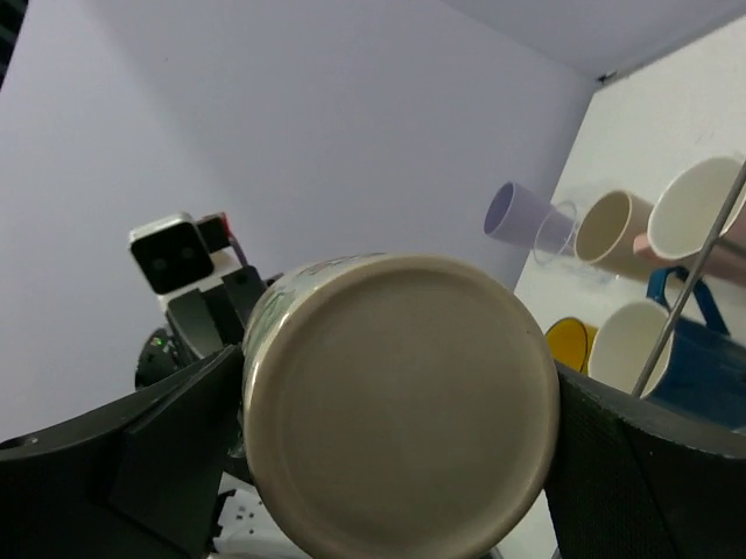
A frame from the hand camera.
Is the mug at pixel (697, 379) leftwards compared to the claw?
No
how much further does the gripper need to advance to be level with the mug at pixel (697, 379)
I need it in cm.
6.6 cm
